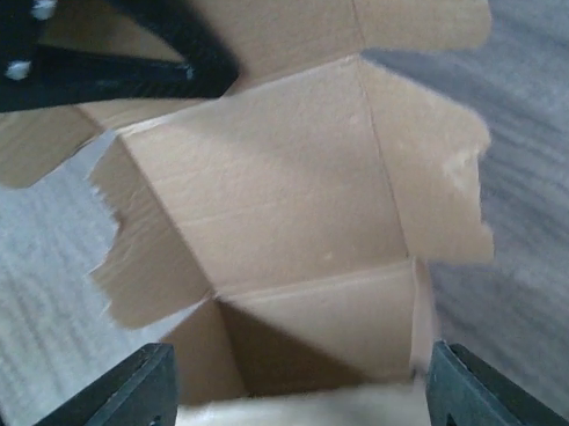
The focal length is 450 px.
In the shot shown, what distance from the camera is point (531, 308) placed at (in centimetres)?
21.2

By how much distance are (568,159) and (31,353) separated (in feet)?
1.157

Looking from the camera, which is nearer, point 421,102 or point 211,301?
point 421,102

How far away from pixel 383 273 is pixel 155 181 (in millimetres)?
108

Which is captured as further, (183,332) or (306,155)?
(183,332)

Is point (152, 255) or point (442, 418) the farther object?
point (152, 255)

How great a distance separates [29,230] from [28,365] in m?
0.106

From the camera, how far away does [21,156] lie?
163mm

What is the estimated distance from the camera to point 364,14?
5.38 inches

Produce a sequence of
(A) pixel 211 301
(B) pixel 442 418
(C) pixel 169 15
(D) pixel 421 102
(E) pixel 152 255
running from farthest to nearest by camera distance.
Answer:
(A) pixel 211 301
(E) pixel 152 255
(D) pixel 421 102
(C) pixel 169 15
(B) pixel 442 418

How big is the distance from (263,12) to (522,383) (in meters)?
0.191

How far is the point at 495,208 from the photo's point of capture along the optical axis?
0.771ft

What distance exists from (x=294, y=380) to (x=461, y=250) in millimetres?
119

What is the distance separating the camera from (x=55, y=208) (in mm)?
356

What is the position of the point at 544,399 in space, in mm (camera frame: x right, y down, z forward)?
(115, 83, 197)

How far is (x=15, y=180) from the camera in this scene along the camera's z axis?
6.52 inches

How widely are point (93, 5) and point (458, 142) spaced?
119mm

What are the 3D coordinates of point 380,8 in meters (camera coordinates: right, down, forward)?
(0.029, -0.062, 0.134)

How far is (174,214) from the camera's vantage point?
20.0 centimetres

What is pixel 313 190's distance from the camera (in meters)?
0.188

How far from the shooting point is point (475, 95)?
10.39 inches

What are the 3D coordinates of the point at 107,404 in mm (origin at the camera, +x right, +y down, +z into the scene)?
(-26, 28, 66)

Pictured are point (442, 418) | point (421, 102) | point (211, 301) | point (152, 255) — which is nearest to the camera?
point (442, 418)
